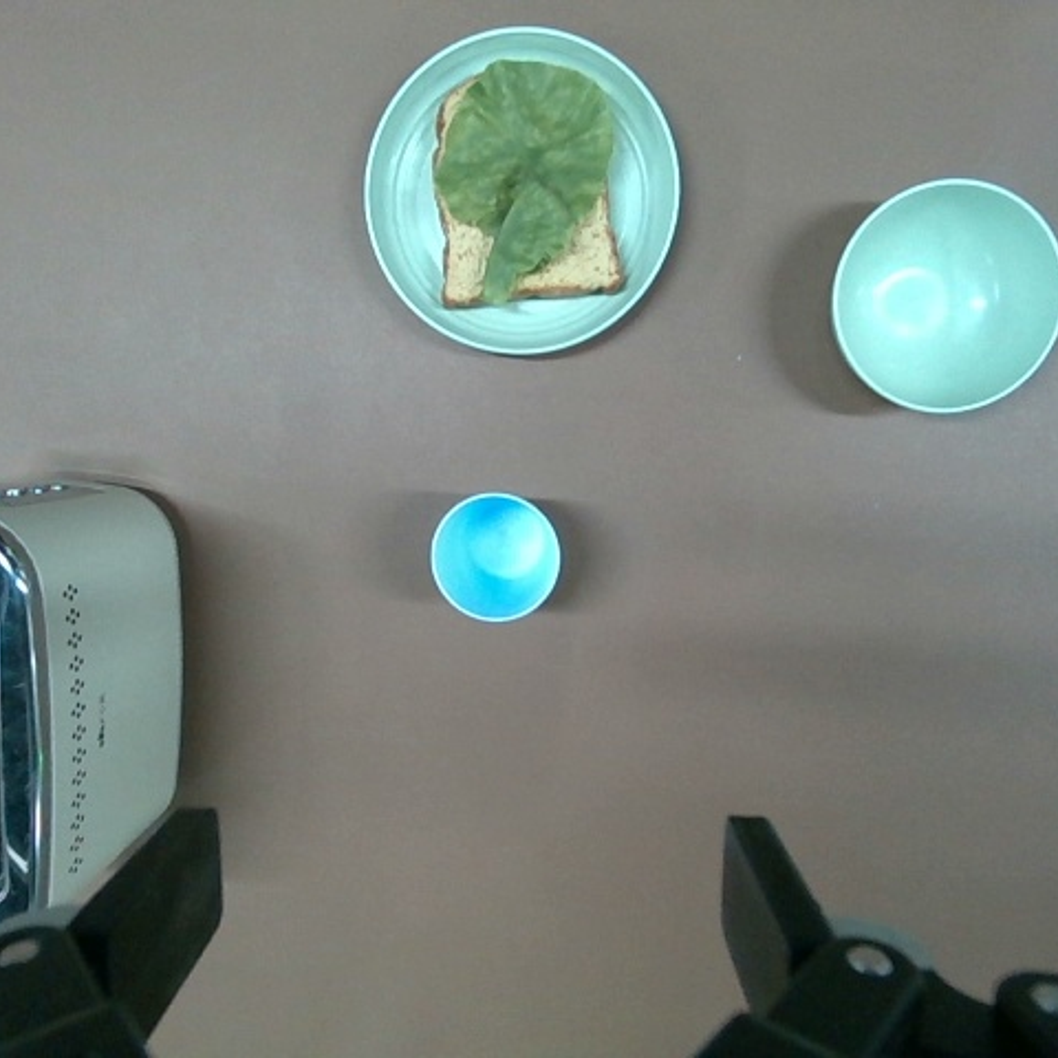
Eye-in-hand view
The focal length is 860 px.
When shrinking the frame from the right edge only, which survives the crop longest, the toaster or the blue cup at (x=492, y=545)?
the toaster
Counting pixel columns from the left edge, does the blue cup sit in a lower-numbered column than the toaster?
no
